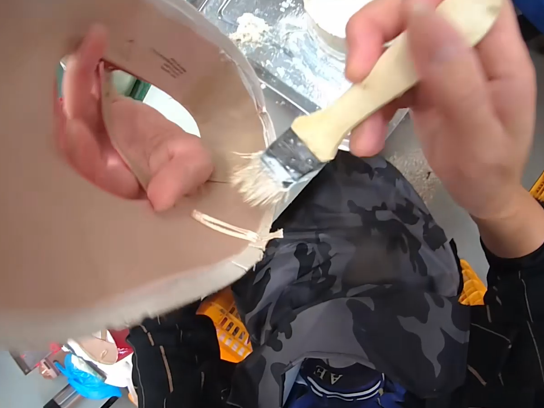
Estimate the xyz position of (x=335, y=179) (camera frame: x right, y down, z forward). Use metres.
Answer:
(0.098, -0.038, 0.427)

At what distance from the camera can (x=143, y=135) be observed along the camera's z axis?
159 mm

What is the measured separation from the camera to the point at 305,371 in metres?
0.22

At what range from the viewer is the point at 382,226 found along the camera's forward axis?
38.0cm

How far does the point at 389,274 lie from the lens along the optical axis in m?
0.35

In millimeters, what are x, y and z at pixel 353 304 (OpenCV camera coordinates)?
(78, 94, 244)

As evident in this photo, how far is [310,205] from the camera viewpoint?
0.45 meters

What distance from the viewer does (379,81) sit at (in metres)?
0.09

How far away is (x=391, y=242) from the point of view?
14.45 inches

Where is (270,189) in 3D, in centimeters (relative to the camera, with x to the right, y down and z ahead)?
(-0.1, -0.7, 13.7)

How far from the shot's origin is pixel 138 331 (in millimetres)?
259

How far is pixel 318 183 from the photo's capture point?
441 mm
